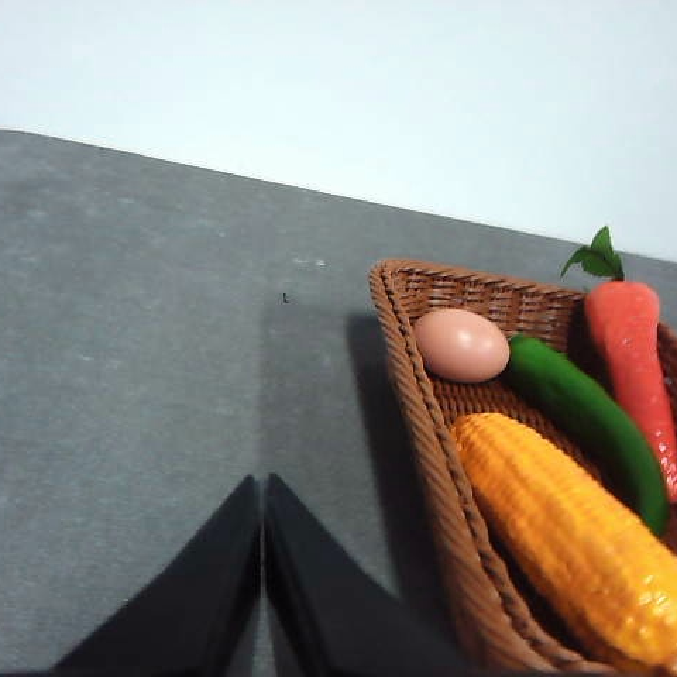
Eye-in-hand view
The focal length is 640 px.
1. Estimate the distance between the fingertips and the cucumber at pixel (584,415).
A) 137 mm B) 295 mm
B)
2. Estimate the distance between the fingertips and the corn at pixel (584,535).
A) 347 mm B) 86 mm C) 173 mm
C)
